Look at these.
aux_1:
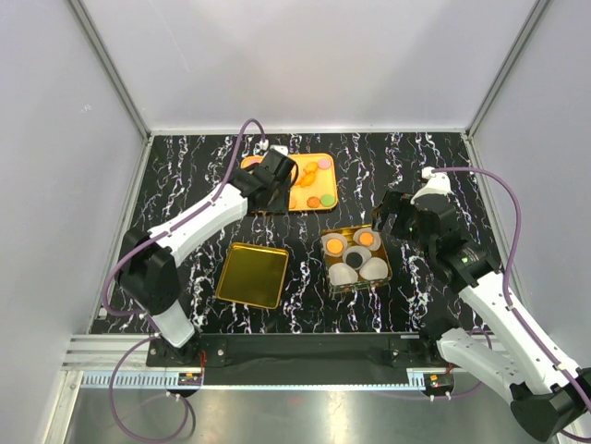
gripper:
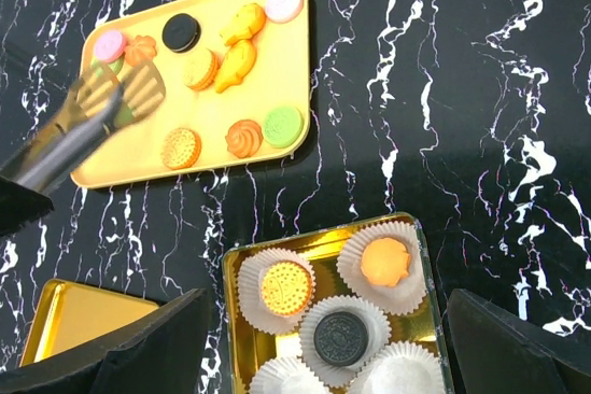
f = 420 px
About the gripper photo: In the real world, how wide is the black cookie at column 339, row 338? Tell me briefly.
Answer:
Somewhere near 4.5 centimetres.
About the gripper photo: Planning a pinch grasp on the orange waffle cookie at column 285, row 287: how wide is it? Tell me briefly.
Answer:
About 4.9 centimetres.
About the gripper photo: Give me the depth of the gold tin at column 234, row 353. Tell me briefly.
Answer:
Depth: 35.6 centimetres.
